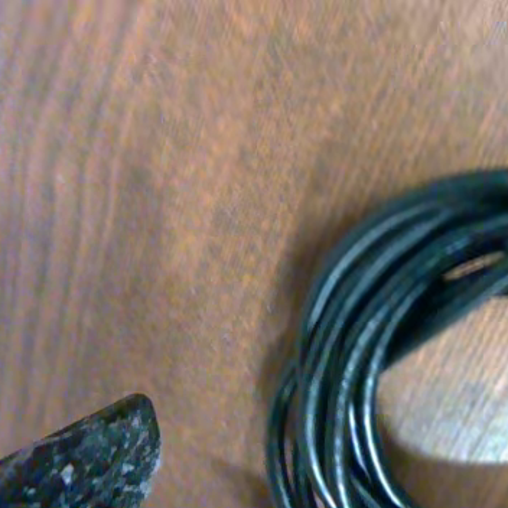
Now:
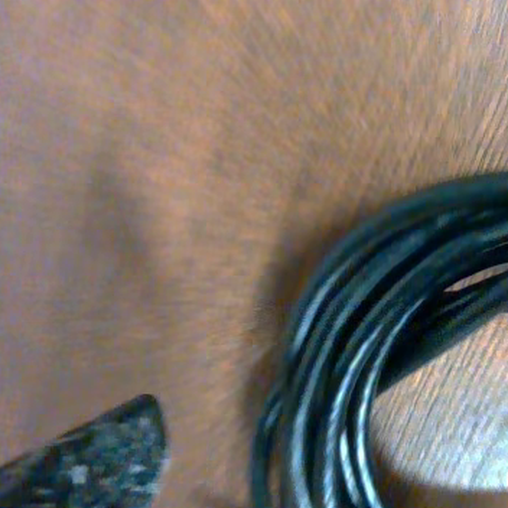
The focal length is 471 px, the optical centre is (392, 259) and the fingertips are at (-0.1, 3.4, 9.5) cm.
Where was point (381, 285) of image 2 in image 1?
[388, 271]
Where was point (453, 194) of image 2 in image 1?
[454, 189]
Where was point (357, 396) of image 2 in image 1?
[365, 372]
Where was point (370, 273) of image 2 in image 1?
[377, 260]
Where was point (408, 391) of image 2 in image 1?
[412, 369]
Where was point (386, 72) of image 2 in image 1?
[394, 78]
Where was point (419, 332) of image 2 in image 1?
[420, 314]
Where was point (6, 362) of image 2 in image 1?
[49, 341]
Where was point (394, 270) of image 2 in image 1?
[399, 257]
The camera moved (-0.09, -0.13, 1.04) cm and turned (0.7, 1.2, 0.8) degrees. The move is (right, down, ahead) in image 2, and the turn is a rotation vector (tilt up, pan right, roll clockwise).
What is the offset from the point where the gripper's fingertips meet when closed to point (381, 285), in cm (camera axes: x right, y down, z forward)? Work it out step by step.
In image 1: (388, 271)
Lens distortion: small
Corrected for the turn = (388, 271) rotated by (-0.7, -1.2, -0.8) degrees = (378, 277)
Parallax in y = 277 − 285 = -8 px, too small to triangulate
Depth by eye ≈ 9.9 cm
Right of the camera = (x − centre x) × depth ÷ focal length = (381 − 392) × 9.9 ÷ 471 = -0.2 cm
Down from the camera = (y − centre y) × depth ÷ focal length = (285 − 259) × 9.9 ÷ 471 = 0.5 cm
From the fingertips = (right, down, depth) − fingertips = (-0.2, 0.5, 9.9) − (-0.1, 3.4, 9.5) = (-0.1, -2.9, 0.4) cm
If I closed now, would that point be between the fingertips? no
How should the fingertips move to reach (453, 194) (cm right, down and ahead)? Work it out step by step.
In image 1: (454, 189)
Lens distortion: small
Corrected for the turn = (454, 189) rotated by (-0.7, -1.2, -0.8) degrees = (443, 194)
Parallax in x = 443 − 453 = -10 px
Pixels from centre = 443 − 392 = 51 px
Depth = (focal length × move right − pixels from centre × move ahead) ÷ parallax = (471 × (-0.09) − 51 × 1.04) ÷ (-10) = (-42.39 − 53.04) ÷ (-10) = -95.43 ÷ (-10) = 9.5 cm
Right of the camera = (x − centre x) × depth ÷ focal length = (453 − 392) × 9.5 ÷ 471 = 1.2 cm
Down from the camera = (y − centre y) × depth ÷ focal length = (194 − 259) × 9.5 ÷ 471 = -1.3 cm
From the fingertips = (right, down, depth) − fingertips = (1.2, -1.3, 9.5) − (-0.1, 3.4, 9.5) = (1.3, -4.7, 0.0) cm
If I closed now, would that point be between the fingertips? no
